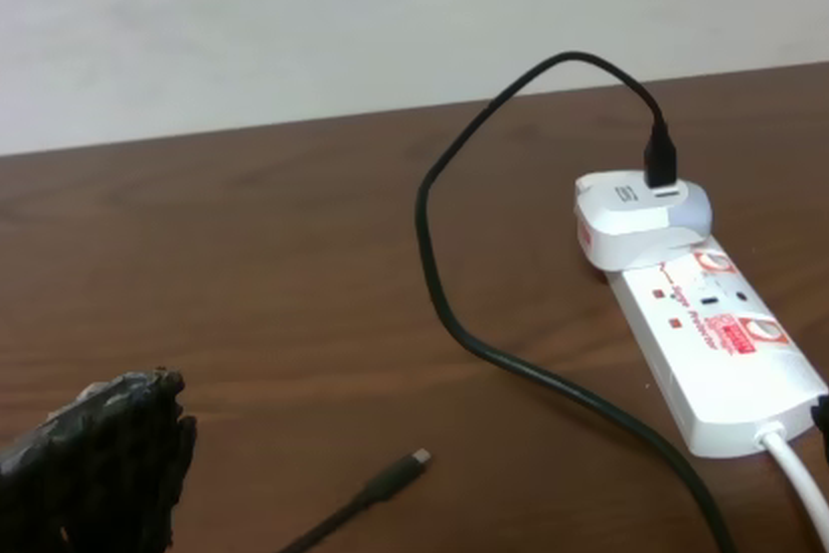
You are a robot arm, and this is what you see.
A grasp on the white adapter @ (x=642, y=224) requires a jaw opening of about 7.0 cm.
